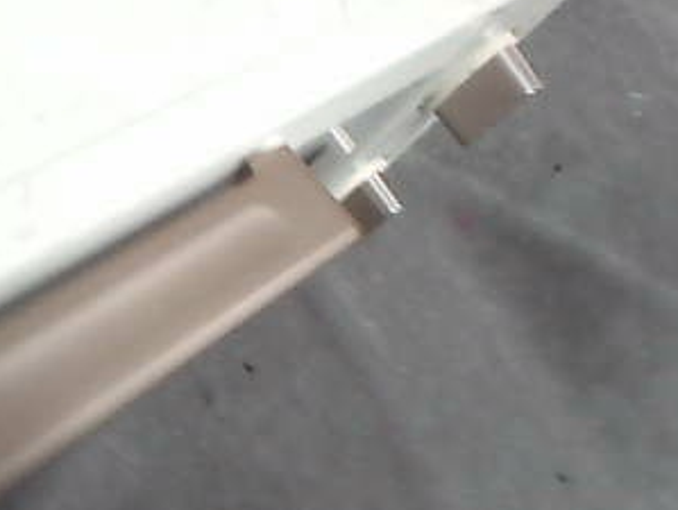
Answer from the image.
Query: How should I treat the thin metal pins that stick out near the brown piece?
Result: Avoid pressing or knocking them sideways, as thin pins like these could bend.
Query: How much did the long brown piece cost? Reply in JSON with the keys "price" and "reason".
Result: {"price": null, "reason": "The photo can't show what it cost."}
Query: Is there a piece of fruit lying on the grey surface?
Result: No, there's no fruit on the grey surface.
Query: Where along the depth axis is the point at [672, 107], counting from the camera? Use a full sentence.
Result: From the viewpoint of this photo, the point at [672, 107] is 26.2 inches away.
